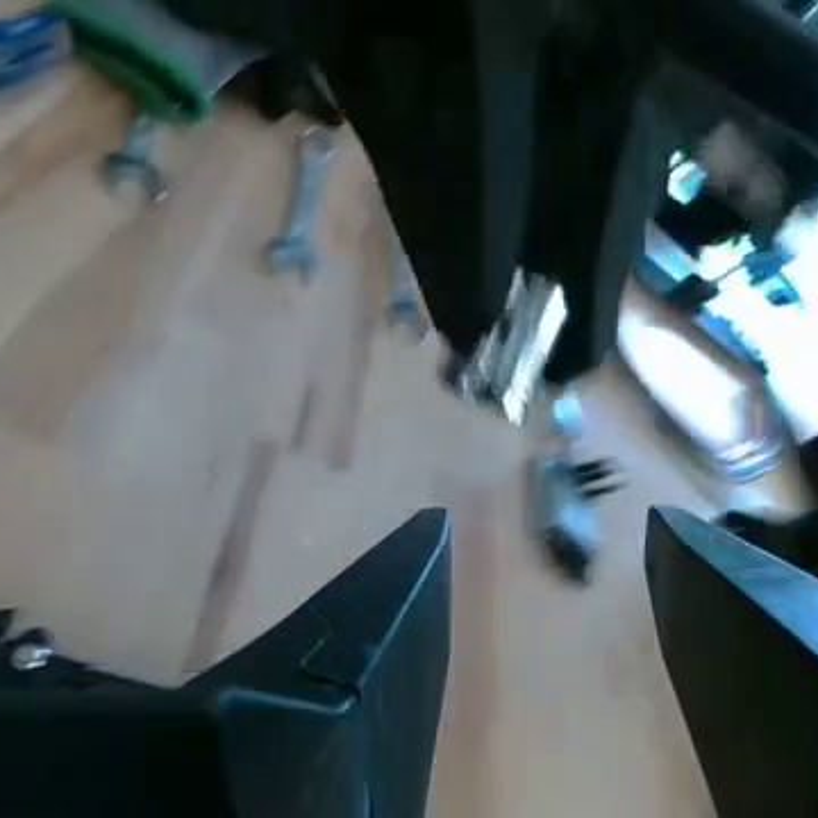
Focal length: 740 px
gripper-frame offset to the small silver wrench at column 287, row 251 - Left: 11.3cm, up: 0.2cm, forward: 28.7cm.
